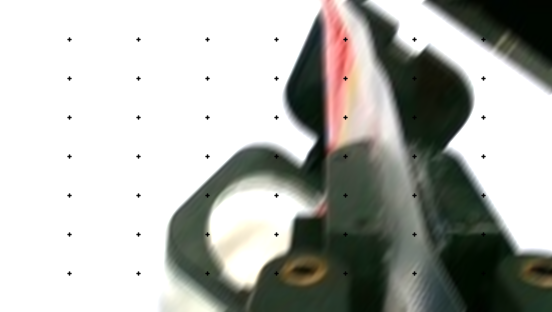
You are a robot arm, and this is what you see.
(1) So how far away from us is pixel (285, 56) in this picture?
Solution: Around 15.8 inches.
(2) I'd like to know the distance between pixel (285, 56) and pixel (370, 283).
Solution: Around 13.1 inches.
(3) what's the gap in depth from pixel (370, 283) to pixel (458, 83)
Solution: Around 4.6 inches.
